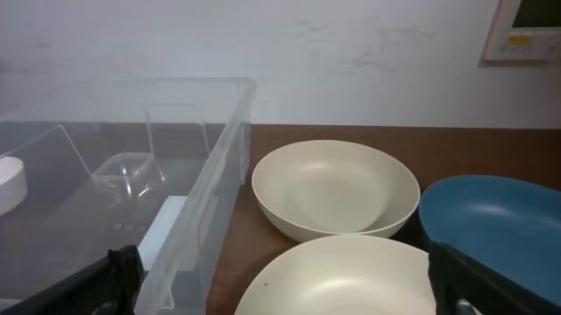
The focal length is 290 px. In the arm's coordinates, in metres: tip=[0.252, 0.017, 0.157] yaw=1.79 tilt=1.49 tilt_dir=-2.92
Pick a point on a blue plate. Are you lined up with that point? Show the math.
Blue plate: at (492, 214)
Where the gripper would land if lowered straight down: below the picture
Offset right in the picture: about 0.256 m
Offset up in the picture: about 0.200 m
Picture right, in the arm's axes = (cos(yaw), sin(yaw)) = (cos(1.79), sin(1.79)) = (-0.217, 0.976)
Picture up, in the arm's axes = (-sin(yaw), cos(yaw)) = (-0.976, -0.217)
Move = offset right * picture right + offset up * picture up = 0.256 * (-0.217, 0.976) + 0.200 * (-0.976, -0.217) = (-0.251, 0.206) m
New position = tip + move = (0.252, 0.017) + (-0.251, 0.206) = (0.001, 0.223) m
Distance to move = sqrt((-0.251)^2 + 0.206^2) = 0.325 m
Lined up (within 0.02 m)? 0.325 >= 0.02, so no
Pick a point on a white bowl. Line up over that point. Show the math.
White bowl: at (336, 189)
Where the gripper would land if lowered straight down: below the picture
Offset right in the picture: about 0.079 m
Offset up in the picture: about 0.269 m
Picture right, in the arm's axes = (cos(yaw), sin(yaw)) = (cos(1.79), sin(1.79)) = (-0.217, 0.976)
Picture up, in the arm's axes = (-sin(yaw), cos(yaw)) = (-0.976, -0.217)
Move = offset right * picture right + offset up * picture up = 0.079 * (-0.217, 0.976) + 0.269 * (-0.976, -0.217) = (-0.280, 0.019) m
New position = tip + move = (0.252, 0.017) + (-0.280, 0.019) = (-0.028, 0.036) m
Distance to move = sqrt((-0.280)^2 + 0.019^2) = 0.281 m
Lined up before moving (within 0.02 m)? 0.281 >= 0.02, so no
